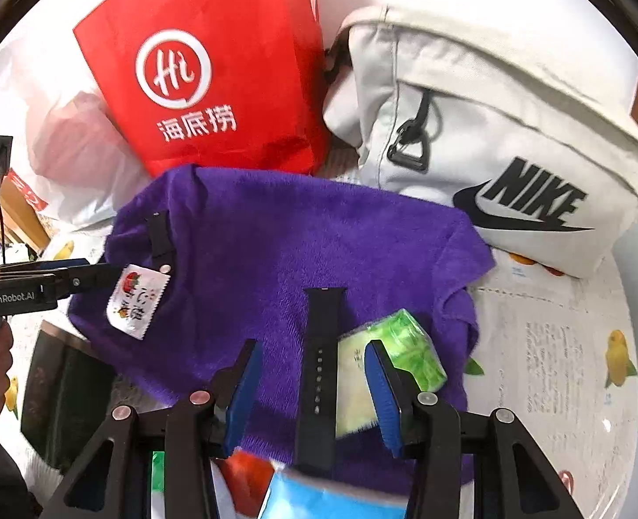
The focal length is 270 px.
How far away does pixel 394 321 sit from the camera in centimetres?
16.0

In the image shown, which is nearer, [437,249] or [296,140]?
[437,249]

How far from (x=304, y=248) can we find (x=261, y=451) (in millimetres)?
160

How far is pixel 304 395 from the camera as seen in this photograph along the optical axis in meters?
0.136

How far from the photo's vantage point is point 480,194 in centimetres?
17.3

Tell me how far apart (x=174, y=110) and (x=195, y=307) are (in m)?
0.193

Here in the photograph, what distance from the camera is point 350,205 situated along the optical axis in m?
0.228

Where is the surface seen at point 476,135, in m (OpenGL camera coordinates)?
(0.108, 0.087, -0.150)

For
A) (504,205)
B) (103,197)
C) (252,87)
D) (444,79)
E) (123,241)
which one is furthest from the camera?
(103,197)

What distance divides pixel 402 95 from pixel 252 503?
0.306 meters

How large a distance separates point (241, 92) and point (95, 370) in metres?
0.266

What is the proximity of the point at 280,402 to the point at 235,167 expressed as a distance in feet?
0.747

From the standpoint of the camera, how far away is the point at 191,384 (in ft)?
0.548

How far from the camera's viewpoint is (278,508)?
0.083 meters

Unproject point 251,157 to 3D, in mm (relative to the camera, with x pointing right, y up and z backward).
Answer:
(-67, 103, -254)

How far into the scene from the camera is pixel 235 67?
0.575ft

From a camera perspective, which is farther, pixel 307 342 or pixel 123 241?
pixel 123 241

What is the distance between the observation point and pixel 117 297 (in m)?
0.205

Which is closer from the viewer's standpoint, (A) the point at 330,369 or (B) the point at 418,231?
(A) the point at 330,369

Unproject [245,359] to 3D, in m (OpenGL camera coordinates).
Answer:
(-0.027, -0.037, -0.092)

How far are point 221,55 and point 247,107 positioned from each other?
2.21 inches

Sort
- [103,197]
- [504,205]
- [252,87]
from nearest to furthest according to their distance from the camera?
[504,205] → [252,87] → [103,197]

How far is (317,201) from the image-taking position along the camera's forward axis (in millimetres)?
237
